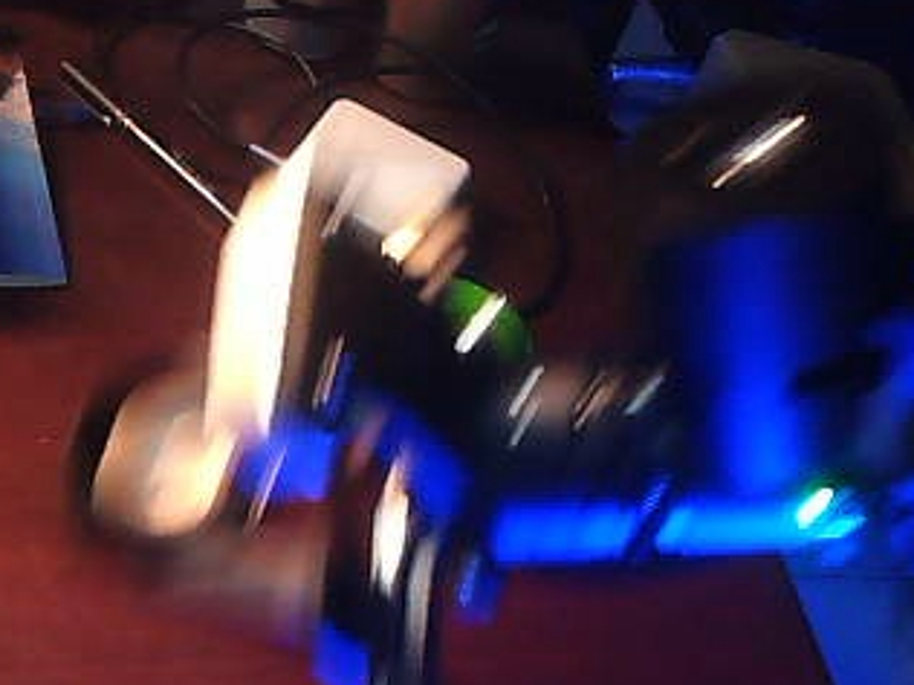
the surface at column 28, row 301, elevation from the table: 0.000 metres.
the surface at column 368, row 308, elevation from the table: 0.220 metres.
